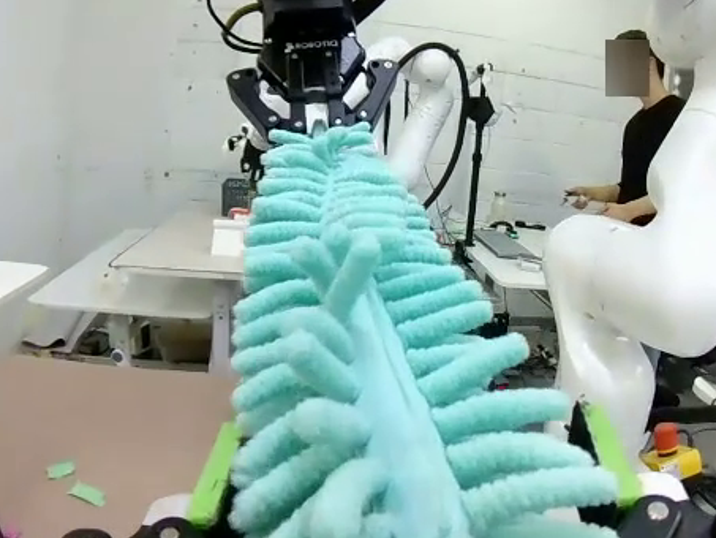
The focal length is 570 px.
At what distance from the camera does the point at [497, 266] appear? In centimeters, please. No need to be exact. about 186 cm
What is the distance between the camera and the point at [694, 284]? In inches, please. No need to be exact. about 18 in
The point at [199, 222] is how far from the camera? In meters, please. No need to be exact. about 2.13 m
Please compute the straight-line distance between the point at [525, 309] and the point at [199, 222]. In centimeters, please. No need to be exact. about 234 cm
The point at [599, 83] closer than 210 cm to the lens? no
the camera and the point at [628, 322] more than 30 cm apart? yes
